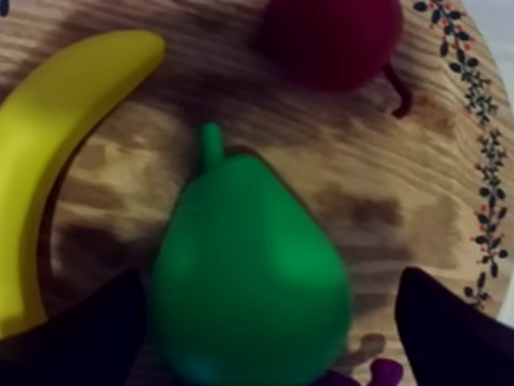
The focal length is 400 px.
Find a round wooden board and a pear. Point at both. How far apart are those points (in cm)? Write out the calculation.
Round wooden board: pixel (383, 195), depth ≈ 16.7 cm
Pear: pixel (242, 246), depth ≈ 10.6 cm
Difference across the image ≈ 5.5 cm
Depth difference = 16.7 - 10.6 = 6.1 cm
Straight-line distance = √(difference across the image² + depth difference²) = √(5.5² + 6.1²) = 8.2 cm
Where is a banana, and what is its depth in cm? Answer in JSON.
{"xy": [22, 175], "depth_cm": 9.6}
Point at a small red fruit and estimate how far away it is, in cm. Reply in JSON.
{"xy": [330, 42], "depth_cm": 11.7}
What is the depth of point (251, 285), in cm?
10.3
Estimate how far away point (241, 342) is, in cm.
10.3
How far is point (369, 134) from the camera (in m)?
0.162
